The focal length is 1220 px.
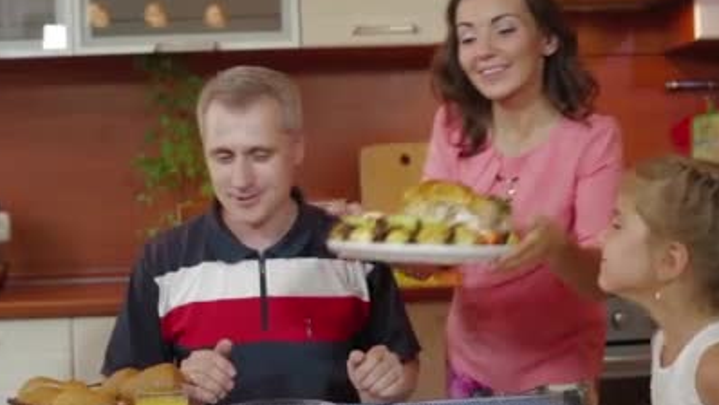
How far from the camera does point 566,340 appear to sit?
6.36ft

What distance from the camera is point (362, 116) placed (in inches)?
136

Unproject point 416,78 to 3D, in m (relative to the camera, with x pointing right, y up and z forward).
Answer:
(0.16, 0.35, 3.45)

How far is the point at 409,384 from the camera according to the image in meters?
1.78

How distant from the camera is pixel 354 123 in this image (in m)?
3.45

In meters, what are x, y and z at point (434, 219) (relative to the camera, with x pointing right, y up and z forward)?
(0.11, -0.02, 1.72)

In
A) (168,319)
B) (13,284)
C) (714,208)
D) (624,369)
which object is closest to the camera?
(714,208)

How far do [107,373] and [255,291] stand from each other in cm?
26

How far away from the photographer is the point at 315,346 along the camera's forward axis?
181cm

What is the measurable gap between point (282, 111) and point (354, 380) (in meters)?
0.41

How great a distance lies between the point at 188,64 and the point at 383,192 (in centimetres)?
65

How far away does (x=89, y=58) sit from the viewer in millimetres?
3403

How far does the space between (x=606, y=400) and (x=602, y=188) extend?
3.68 ft

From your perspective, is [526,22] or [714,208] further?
[526,22]

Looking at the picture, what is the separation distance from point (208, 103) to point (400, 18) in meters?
1.34

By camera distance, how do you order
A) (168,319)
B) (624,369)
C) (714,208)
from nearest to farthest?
1. (714,208)
2. (168,319)
3. (624,369)

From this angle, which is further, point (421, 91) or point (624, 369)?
point (421, 91)

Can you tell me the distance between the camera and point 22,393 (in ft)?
4.99

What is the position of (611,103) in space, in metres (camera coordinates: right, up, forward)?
(0.72, 0.28, 3.47)

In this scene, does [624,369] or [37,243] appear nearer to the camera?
[624,369]

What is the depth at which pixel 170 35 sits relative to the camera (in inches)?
123

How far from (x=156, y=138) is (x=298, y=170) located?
41cm

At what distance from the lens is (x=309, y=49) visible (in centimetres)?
326
